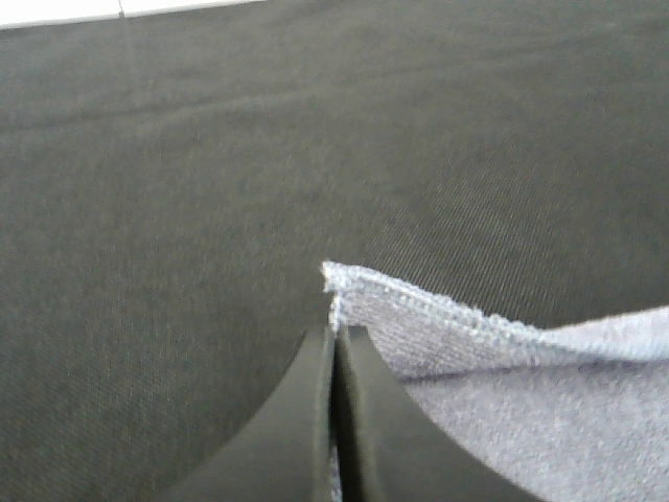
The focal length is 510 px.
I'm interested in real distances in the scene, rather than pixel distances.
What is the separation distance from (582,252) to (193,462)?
0.615 ft

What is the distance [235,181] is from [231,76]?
0.143 metres

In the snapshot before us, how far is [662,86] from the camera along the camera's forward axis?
0.357m

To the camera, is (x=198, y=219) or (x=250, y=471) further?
(x=198, y=219)

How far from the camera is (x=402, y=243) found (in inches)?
9.84

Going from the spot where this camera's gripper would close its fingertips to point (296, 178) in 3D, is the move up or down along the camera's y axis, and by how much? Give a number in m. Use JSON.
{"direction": "up", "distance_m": 0.060}

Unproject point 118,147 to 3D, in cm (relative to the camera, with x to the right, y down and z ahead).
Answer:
(-13.6, -5.1, 33.0)

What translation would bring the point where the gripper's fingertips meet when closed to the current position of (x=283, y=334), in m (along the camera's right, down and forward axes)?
(-0.020, 0.012, 0.093)

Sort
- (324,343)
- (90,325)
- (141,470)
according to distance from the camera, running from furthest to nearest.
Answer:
(90,325) > (141,470) > (324,343)

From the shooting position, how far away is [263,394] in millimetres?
193

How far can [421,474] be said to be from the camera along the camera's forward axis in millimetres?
64

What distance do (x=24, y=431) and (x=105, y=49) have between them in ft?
1.204

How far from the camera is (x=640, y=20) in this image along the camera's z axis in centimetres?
45.2

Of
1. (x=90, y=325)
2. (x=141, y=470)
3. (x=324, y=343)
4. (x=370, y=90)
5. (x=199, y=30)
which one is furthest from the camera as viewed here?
(x=199, y=30)

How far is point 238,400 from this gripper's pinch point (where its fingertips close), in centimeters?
8.5

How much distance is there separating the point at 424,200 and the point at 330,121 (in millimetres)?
101

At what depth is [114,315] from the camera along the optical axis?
0.226m

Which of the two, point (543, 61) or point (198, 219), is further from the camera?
point (543, 61)

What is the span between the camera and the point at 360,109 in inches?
13.84

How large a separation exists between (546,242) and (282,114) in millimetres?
192

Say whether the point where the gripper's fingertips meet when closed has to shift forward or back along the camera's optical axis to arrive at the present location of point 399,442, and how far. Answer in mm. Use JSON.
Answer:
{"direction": "back", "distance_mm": 48}

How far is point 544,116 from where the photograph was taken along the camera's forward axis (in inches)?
13.07

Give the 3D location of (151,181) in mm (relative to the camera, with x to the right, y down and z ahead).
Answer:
(-105, -27, 300)

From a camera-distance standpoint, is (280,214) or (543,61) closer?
(280,214)

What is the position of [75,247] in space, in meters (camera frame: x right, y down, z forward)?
(-0.129, 0.010, 0.261)

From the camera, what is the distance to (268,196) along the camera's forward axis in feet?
0.929

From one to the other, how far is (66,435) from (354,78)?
11.72 inches
